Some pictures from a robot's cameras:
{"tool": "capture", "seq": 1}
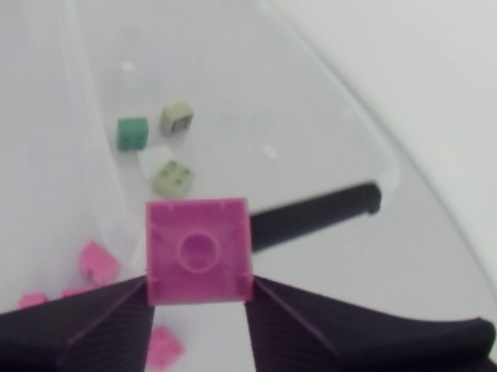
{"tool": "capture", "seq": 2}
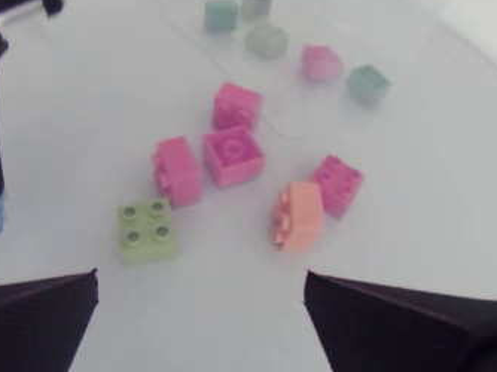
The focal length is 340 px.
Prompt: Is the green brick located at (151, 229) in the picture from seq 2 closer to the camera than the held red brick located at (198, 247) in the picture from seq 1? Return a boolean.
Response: false

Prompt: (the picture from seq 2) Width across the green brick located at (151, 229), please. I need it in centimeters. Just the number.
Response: 2.9

